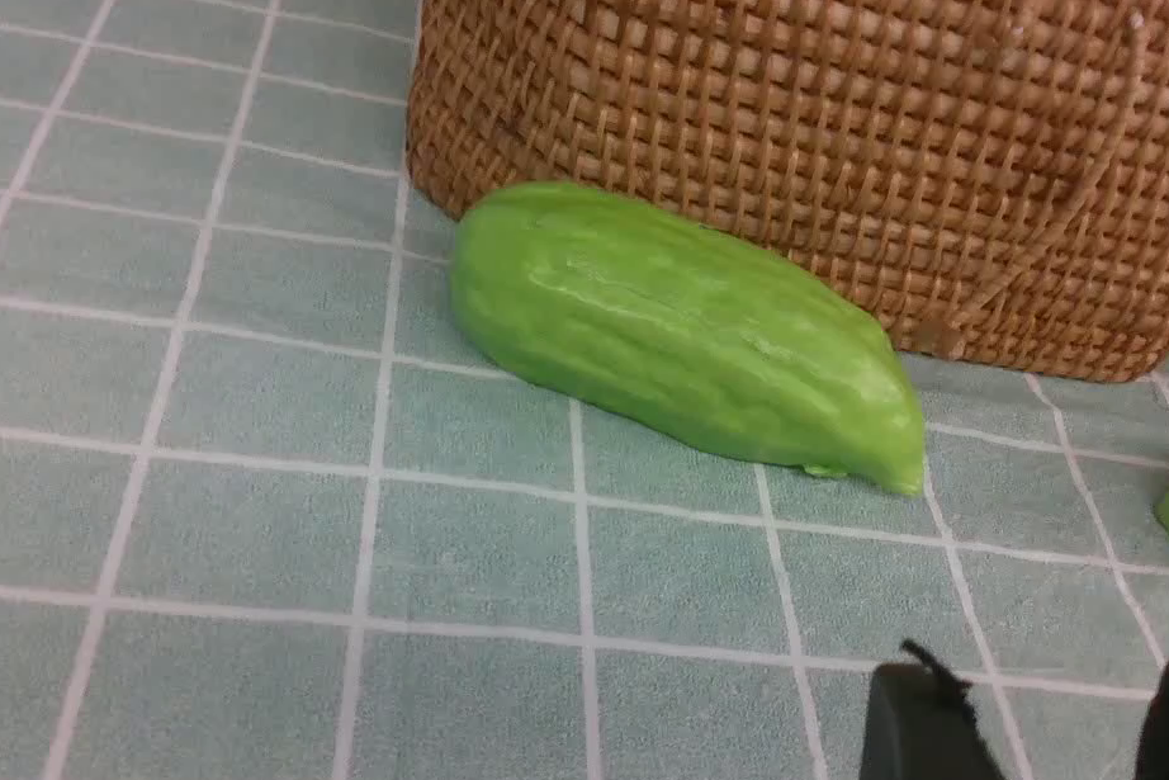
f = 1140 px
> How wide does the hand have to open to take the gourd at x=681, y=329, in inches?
approximately 2.1 in
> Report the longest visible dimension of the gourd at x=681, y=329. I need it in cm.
approximately 12.7 cm
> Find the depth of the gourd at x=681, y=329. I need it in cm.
approximately 27.5 cm
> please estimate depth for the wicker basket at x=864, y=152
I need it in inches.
approximately 11.0 in
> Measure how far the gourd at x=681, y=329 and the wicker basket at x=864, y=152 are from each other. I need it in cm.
approximately 6.2 cm
